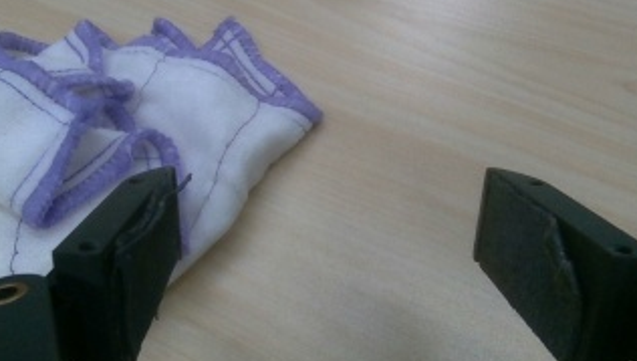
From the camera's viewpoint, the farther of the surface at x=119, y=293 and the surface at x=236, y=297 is the surface at x=236, y=297.
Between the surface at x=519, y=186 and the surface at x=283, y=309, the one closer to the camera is the surface at x=519, y=186.
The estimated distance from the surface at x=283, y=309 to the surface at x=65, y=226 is 67 mm.
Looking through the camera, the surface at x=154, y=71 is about 159 mm away.
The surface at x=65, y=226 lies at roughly 110 mm from the camera.
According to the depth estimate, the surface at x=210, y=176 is 136 mm from the camera.
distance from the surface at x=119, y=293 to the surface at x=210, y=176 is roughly 73 mm
